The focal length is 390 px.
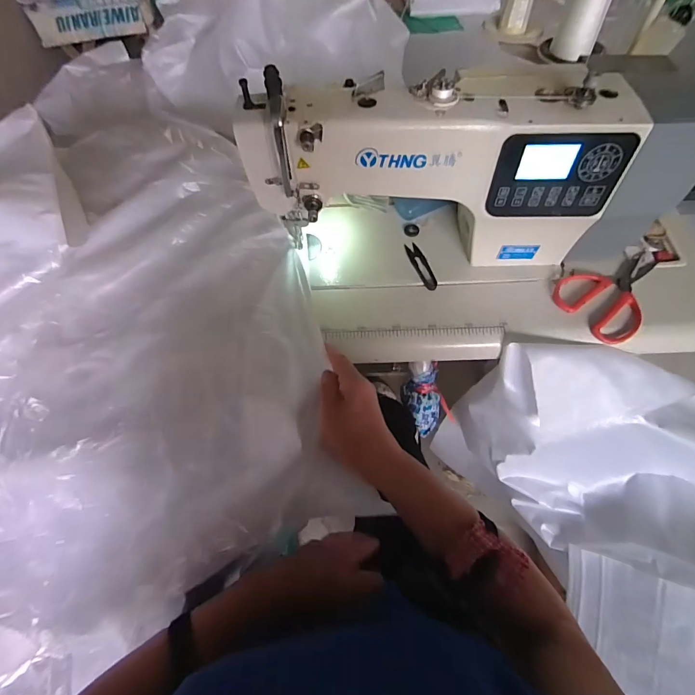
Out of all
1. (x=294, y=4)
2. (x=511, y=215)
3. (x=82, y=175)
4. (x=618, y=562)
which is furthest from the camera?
(x=294, y=4)

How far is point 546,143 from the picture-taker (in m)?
0.428

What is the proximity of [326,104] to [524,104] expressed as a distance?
0.725 feet

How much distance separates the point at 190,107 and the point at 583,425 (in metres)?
1.324

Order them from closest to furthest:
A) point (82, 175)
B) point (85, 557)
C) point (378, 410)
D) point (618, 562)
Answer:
point (378, 410) < point (85, 557) < point (618, 562) < point (82, 175)

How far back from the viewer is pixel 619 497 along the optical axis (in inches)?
27.01

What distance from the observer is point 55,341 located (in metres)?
0.556

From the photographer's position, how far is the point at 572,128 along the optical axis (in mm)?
417

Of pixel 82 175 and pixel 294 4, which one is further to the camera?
pixel 294 4

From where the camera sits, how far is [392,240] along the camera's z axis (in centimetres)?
64.5

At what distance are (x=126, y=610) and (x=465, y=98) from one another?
0.724 metres

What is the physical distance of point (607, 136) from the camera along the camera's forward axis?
0.422 meters

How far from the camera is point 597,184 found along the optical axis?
469mm

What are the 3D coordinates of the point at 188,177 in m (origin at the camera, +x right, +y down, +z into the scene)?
(-0.287, -0.308, 0.698)

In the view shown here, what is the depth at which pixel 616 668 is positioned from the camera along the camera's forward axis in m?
0.608

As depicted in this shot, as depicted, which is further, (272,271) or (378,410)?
(272,271)

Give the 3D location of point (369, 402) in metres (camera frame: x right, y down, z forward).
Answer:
(0.022, 0.053, 0.374)

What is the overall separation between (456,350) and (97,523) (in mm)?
579

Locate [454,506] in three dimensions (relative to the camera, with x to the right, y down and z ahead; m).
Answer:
(0.099, 0.148, 0.359)

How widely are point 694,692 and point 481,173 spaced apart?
2.461 ft

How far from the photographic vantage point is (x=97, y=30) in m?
1.696

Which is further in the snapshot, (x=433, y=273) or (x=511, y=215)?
(x=433, y=273)

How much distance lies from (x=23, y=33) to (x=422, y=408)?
7.387 ft
